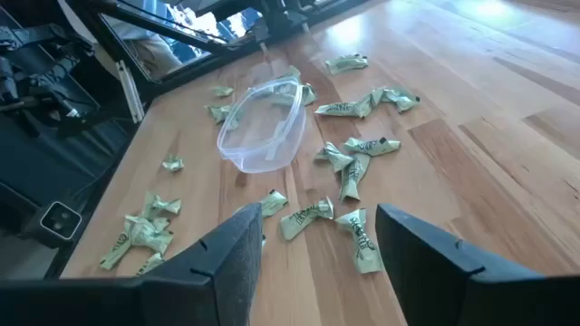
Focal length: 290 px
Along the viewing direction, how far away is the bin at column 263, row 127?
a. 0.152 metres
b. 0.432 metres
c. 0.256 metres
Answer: b.
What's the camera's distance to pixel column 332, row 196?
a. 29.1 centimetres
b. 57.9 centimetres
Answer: a.
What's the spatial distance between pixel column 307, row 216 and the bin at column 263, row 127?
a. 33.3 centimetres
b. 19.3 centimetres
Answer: b.
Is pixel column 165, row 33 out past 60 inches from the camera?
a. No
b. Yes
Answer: a.
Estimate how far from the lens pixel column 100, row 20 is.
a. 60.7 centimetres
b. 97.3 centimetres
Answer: a.
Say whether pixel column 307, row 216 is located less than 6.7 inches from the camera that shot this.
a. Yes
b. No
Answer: b.
